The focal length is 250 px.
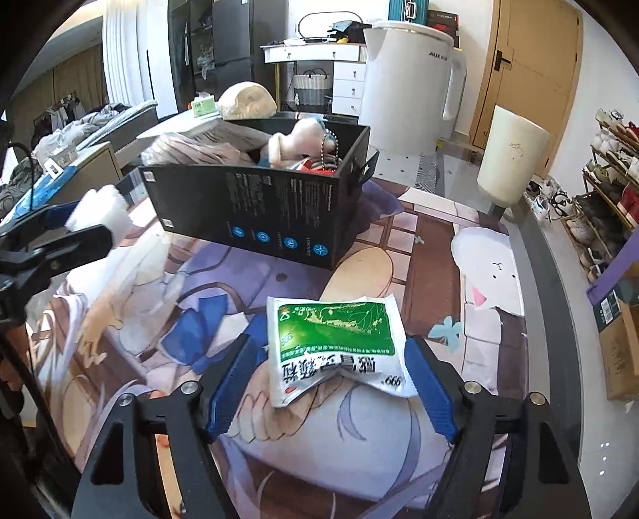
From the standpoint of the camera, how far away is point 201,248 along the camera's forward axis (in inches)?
7.30

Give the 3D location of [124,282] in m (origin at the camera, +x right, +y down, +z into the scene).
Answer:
(-0.181, 0.005, 0.158)

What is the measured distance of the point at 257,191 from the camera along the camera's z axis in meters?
0.139

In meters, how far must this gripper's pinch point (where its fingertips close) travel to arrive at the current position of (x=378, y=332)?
0.027

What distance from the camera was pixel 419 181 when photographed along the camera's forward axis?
28.4cm

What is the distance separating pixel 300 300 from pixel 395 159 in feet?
0.916

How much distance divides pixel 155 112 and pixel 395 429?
2.219m

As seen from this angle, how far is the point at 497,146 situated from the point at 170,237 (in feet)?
1.247

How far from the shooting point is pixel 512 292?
0.564ft

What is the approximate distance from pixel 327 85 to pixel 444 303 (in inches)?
83.96

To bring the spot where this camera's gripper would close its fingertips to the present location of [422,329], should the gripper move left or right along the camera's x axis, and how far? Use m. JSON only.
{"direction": "right", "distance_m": 0.058}

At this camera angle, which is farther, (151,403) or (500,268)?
(500,268)

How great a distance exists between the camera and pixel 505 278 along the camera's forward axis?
181 millimetres

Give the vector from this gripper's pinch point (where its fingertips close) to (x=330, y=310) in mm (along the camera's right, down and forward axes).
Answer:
(-2, -17, 14)

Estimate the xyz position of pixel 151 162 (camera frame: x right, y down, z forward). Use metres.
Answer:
(-0.143, -0.091, 0.140)

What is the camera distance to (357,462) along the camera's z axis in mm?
97

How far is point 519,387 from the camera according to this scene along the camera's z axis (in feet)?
0.389

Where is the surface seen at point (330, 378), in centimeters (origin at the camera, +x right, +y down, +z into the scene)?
(0.0, 5.6, 12.7)

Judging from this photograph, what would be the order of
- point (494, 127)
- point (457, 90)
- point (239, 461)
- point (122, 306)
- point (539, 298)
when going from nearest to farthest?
point (239, 461), point (122, 306), point (539, 298), point (494, 127), point (457, 90)

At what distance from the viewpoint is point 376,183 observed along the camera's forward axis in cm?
26.2

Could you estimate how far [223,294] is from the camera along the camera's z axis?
158 mm

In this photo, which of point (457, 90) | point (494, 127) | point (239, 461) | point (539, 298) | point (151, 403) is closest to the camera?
point (151, 403)

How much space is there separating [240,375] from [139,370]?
98 millimetres

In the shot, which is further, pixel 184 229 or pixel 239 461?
pixel 184 229

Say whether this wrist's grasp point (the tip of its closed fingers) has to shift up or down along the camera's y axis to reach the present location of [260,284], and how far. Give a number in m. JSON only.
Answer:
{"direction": "up", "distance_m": 0.031}

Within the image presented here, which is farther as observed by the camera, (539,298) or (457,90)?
(457,90)

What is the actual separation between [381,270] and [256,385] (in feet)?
0.381
